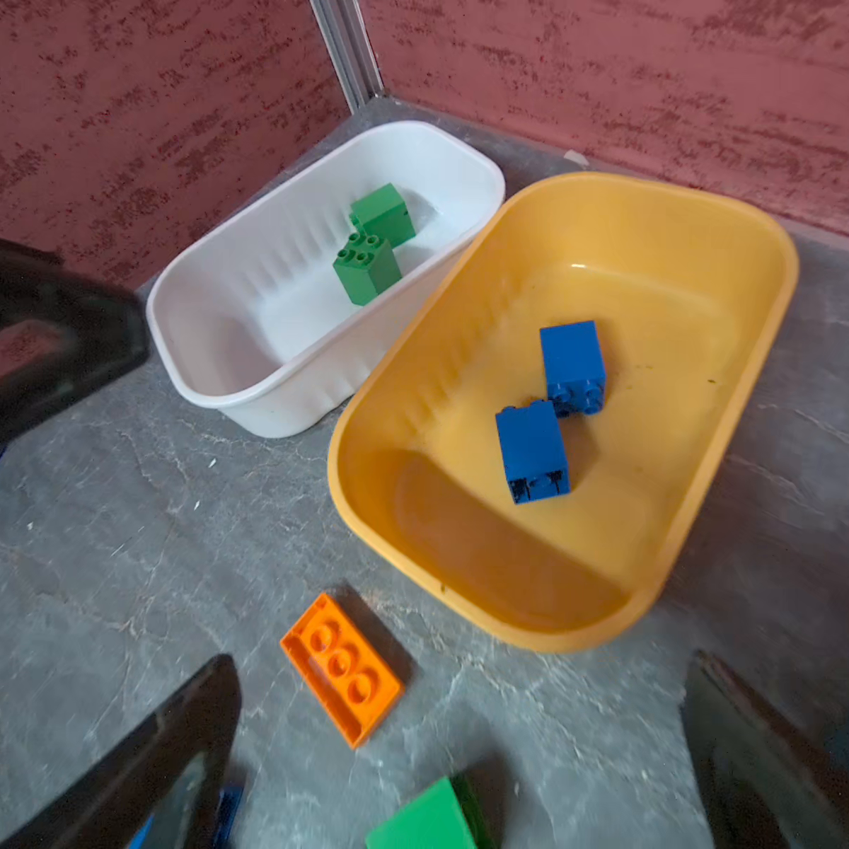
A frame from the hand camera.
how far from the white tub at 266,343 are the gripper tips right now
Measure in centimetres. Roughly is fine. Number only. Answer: 34
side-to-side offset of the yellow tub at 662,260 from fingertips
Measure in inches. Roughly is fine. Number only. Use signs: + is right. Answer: +5
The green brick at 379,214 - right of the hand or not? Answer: nope
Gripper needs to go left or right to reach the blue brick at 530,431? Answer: right
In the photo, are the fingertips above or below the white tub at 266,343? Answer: below
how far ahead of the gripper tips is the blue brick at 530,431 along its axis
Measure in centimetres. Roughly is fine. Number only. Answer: 16
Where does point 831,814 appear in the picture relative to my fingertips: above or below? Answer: below
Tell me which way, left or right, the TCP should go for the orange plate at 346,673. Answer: left
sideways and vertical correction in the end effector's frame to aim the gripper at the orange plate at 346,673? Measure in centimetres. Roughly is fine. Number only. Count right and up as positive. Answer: -5, -13
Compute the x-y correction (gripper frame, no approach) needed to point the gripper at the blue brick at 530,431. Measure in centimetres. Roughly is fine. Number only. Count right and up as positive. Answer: +4, -3
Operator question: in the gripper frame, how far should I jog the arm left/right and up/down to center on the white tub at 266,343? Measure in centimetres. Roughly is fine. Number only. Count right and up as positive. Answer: -14, -4
